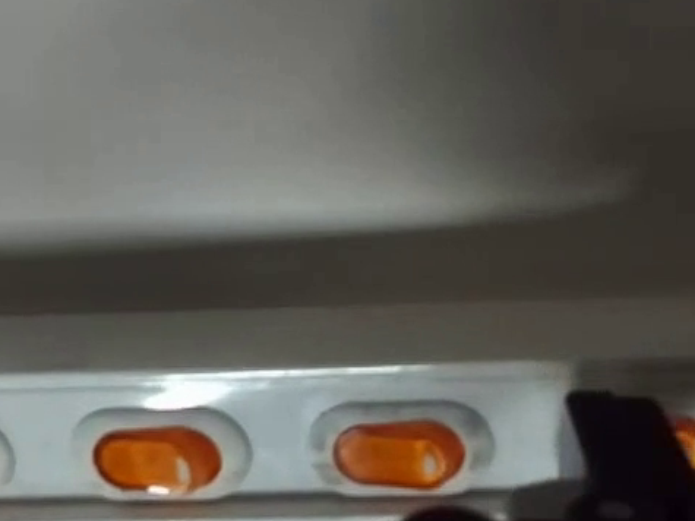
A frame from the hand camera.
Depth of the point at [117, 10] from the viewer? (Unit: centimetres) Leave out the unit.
19.8
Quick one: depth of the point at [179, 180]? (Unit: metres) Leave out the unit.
0.206
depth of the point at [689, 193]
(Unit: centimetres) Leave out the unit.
19.6
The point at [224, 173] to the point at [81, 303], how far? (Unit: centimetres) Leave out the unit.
4.0
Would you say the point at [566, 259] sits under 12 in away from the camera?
Yes.
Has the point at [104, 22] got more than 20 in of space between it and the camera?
No.
